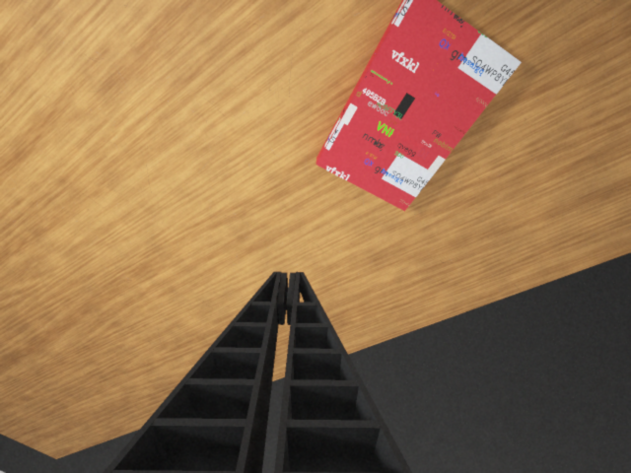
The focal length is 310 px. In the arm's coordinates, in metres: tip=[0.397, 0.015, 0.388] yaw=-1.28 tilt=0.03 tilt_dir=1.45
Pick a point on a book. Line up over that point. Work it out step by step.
Book: pixel (414, 101)
Spot straight below the gripper: (315, 119)
Offset right in the image ≈ 0.112 m
Offset up in the image ≈ 0.027 m
Image right, in the arm's axes = (cos(yaw), sin(yaw)) = (cos(-1.28), sin(-1.28)) = (0.287, -0.958)
Image up, in the arm's axes = (-sin(yaw), cos(yaw)) = (0.958, 0.287)
Move = offset right · image right + offset up · image up = 0.112 · (0.287, -0.958) + 0.027 · (0.958, 0.287) = (0.058, -0.100) m
New position = tip + move = (0.397, 0.015) + (0.058, -0.100) = (0.455, -0.085) m
Length of the move = √(0.058² + (-0.100)²) = 0.116 m
Already lined up (within 0.02 m)? 0.116 ≥ 0.02, so no
